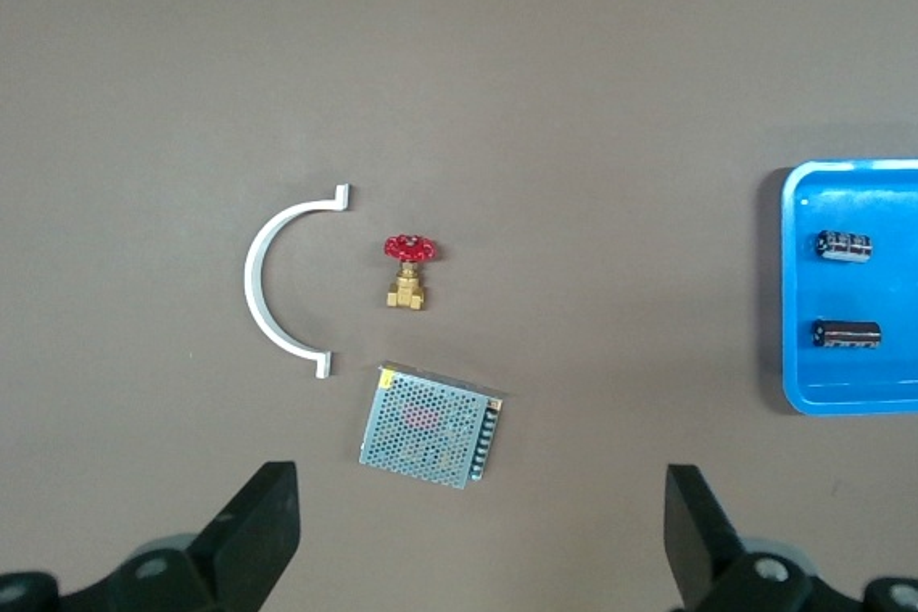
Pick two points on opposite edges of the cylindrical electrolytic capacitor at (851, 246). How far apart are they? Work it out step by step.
Actual size ~ 5.6 cm
Edges: (816, 243), (872, 249)
Size in the image = sqrt((872 - 816)**2 + (249 - 243)**2) = 56 px
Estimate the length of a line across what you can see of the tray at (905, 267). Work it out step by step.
Actual size ~ 26.2 cm
Edges: (905, 160), (905, 411)
Size in the image = 411 - 160 = 251 px
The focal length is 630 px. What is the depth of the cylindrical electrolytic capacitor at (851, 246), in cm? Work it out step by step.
Distance from the camera = focal length * actual size / size in the image = 630 * 5.6 / 56 = 63.0 cm
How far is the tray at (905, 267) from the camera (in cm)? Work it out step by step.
Distance from the camera = focal length * actual size / size in the image = 630 * 26.2 / 251 = 65.8 cm
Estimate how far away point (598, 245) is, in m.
0.663
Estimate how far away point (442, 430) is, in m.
0.635
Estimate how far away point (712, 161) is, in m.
0.664
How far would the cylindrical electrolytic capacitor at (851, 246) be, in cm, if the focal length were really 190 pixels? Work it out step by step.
Distance from the camera = focal length * actual size / size in the image = 190 * 5.6 / 56 = 19.0 cm
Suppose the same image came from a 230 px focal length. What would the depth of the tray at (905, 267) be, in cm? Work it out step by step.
Distance from the camera = focal length * actual size / size in the image = 230 * 26.2 / 251 = 24.0 cm
